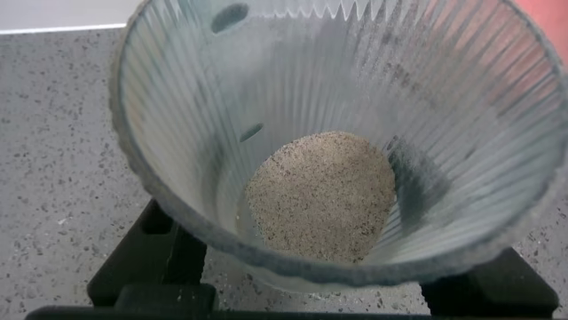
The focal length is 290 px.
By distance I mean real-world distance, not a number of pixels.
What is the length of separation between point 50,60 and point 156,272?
11.11 inches

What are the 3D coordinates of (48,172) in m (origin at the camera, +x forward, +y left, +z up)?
(0.210, 0.171, -0.010)

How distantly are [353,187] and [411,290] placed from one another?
0.245 feet

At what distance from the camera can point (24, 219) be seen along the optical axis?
7.66 inches

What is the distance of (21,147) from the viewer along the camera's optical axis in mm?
219

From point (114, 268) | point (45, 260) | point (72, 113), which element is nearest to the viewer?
point (114, 268)

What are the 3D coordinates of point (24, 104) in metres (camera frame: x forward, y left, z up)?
(0.236, 0.211, 0.045)

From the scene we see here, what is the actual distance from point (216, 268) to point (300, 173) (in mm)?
86

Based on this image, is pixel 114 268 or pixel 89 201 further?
pixel 89 201

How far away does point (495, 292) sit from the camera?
0.068 meters

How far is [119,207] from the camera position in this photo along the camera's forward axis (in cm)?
20.1

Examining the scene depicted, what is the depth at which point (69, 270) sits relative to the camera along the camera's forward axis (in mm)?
181

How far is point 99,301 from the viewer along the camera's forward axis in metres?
0.066

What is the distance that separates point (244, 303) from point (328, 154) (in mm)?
117

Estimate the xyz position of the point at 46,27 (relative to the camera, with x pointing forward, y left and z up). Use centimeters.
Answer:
(27.0, 22.0, 12.5)

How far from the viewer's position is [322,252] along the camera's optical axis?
18.9 centimetres

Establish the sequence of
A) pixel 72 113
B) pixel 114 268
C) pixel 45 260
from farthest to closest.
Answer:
pixel 72 113 > pixel 45 260 > pixel 114 268

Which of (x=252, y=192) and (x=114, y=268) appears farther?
(x=252, y=192)

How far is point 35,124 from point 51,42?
3.65 inches

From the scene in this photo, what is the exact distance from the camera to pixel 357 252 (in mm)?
189

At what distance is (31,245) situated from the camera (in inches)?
7.37

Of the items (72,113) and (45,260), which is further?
(72,113)

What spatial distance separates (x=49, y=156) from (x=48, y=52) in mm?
113
